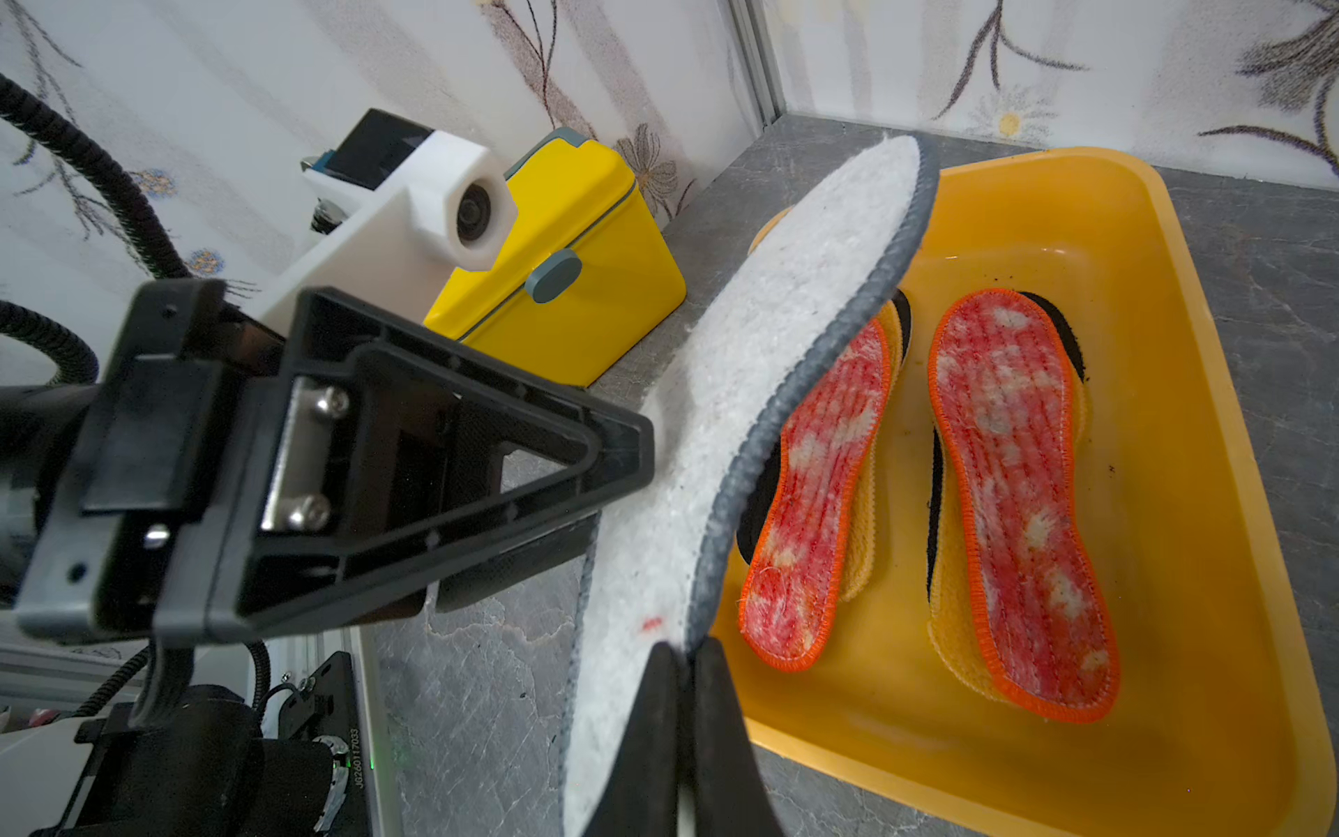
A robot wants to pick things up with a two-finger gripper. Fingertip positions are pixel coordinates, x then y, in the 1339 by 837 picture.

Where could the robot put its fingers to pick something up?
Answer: [[914, 465], [1098, 472]]

